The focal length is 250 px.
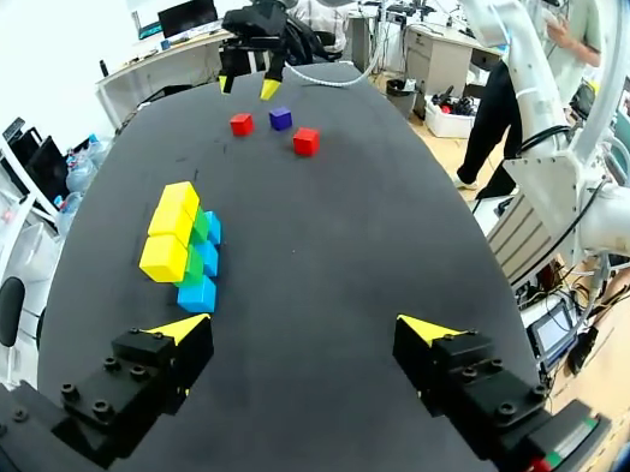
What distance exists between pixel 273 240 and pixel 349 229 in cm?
8.8

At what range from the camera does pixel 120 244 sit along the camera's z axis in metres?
0.296

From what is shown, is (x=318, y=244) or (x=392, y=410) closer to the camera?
(x=392, y=410)

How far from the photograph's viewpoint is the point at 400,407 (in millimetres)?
179

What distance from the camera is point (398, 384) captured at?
19.2 cm

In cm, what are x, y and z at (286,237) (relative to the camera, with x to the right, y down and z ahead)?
(-3.2, 0.1, 29.1)

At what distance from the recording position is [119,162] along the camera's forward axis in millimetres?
425

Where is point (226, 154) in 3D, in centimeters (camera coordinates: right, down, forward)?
(-14.8, -13.7, 39.3)

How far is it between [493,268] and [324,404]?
9.47 inches

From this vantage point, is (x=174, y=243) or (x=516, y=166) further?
(x=516, y=166)

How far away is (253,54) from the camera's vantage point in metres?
1.877

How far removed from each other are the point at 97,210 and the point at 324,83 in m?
0.577

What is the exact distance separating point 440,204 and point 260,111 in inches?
15.47

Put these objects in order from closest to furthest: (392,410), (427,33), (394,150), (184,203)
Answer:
(392,410), (184,203), (394,150), (427,33)

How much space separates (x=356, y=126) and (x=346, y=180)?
0.147 m

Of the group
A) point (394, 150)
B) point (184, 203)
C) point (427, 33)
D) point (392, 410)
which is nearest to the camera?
point (392, 410)

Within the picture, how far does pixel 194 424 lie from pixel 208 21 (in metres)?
3.162

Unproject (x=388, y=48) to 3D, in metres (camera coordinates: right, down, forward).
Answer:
(0.755, -1.823, 1.909)

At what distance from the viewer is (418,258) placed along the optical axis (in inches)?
10.45

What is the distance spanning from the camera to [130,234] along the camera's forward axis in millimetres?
305

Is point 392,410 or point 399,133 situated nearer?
point 392,410

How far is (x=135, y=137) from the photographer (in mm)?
481

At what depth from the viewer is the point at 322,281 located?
257 millimetres
